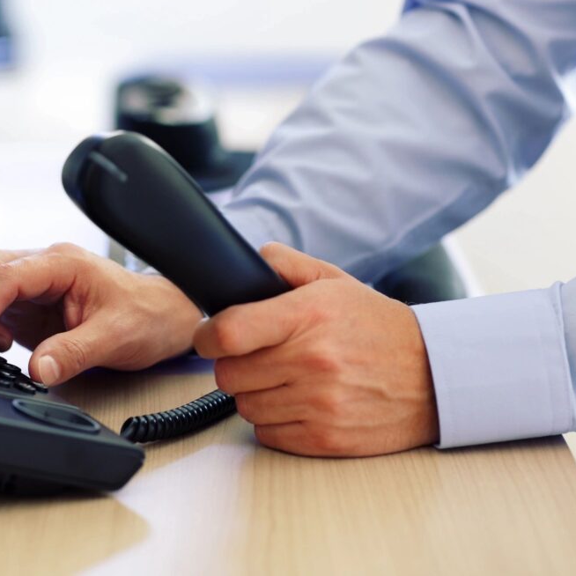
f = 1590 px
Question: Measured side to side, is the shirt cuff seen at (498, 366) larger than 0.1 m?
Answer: no

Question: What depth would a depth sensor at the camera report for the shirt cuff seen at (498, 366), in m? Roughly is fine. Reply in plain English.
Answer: That's 0.81 m.

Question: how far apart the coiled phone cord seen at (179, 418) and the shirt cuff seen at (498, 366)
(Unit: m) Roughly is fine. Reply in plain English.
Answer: Approximately 0.17 m.

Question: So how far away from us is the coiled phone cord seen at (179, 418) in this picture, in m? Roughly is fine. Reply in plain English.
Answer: It's roughly 0.80 m from the lens.

